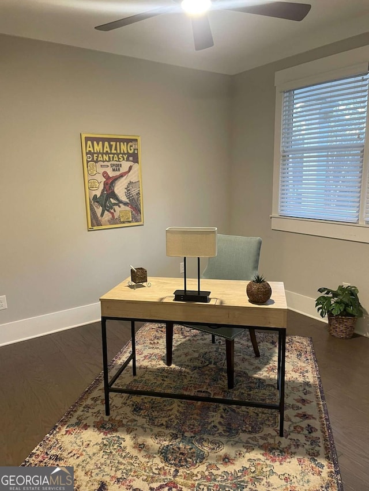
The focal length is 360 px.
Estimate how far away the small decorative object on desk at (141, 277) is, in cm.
234.0
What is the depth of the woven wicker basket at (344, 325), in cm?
315.0
